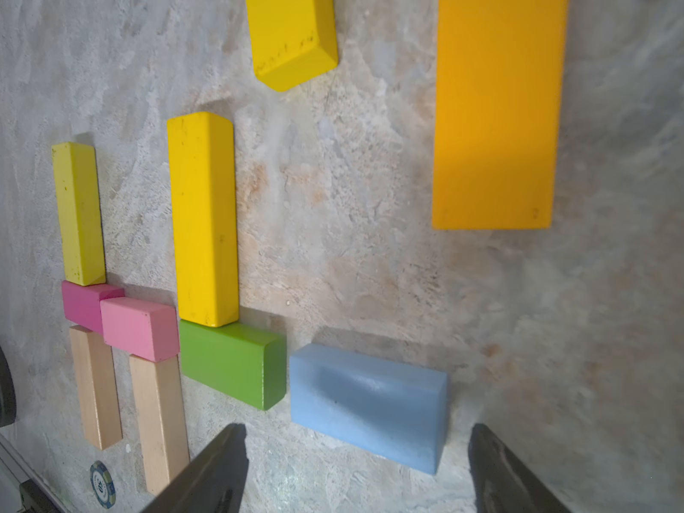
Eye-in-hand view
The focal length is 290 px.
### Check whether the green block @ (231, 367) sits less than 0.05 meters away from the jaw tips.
Nope

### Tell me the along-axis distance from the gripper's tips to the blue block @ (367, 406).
About 1.0 centimeters

